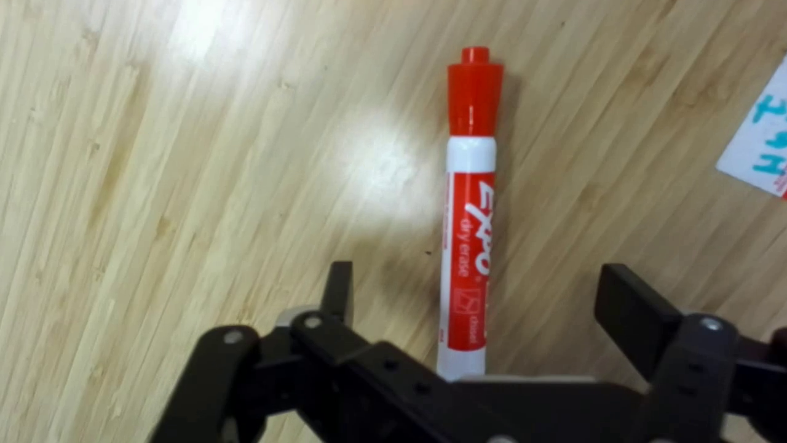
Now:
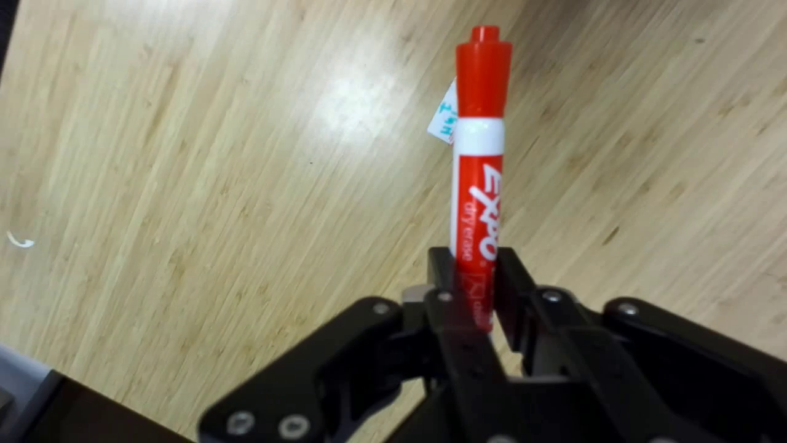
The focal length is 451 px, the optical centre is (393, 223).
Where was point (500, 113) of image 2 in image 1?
moved
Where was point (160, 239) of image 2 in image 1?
[126, 403]
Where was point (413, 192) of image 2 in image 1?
hidden
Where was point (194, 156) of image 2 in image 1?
[184, 247]
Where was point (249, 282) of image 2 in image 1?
out of view
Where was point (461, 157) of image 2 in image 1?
moved
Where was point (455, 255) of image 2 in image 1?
on the gripper
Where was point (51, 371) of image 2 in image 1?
out of view
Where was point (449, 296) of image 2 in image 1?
on the gripper
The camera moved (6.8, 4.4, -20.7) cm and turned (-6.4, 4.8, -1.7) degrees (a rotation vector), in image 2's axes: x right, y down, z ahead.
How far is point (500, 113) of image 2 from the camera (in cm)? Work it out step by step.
Match in image 1: it moved, so can't triangulate
Estimated depth ≈ 14.3 cm
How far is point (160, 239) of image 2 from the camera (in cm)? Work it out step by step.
Match in image 1: (126, 403)
Lens distortion: small
With the camera's turn undone = (126, 403) rotated by (6.4, -4.8, 1.7) degrees = (79, 346)
Disparity in y = 346 − 239 = 107 px
Pixels from centre = 346 − 223 = 123 px
Depth = (focal length × move down − pixels from centre × move ahead) ÷ disparity = (451 × 4.4 − 123 × (-20.7)) ÷ 107 = (1984.4 − (-2546.1)) ÷ 107 = 4530.5 ÷ 107 = 42.3 cm
